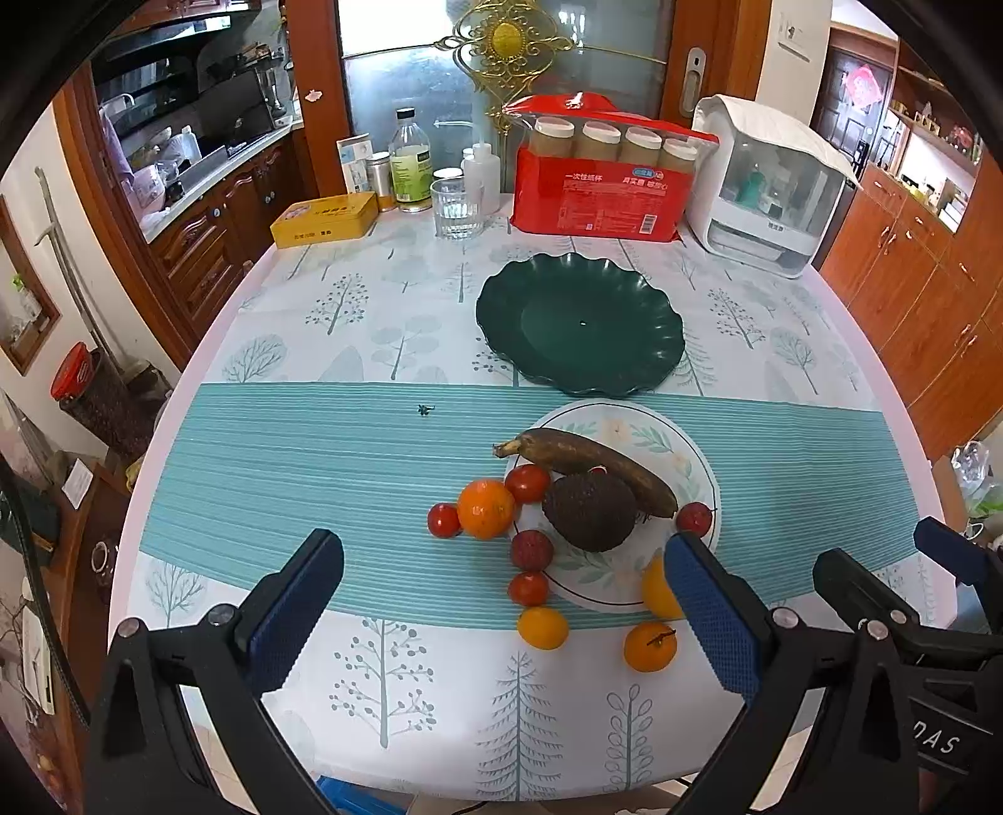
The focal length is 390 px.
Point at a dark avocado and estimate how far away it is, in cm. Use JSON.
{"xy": [593, 510], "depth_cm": 26.3}
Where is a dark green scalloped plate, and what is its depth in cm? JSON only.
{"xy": [583, 326], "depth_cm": 43.0}
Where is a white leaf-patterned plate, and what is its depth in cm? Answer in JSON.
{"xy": [603, 581], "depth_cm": 28.2}
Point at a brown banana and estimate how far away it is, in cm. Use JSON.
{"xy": [569, 454], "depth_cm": 30.7}
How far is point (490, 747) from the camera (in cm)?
20.8
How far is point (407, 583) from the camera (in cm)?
28.0
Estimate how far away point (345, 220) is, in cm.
53.8
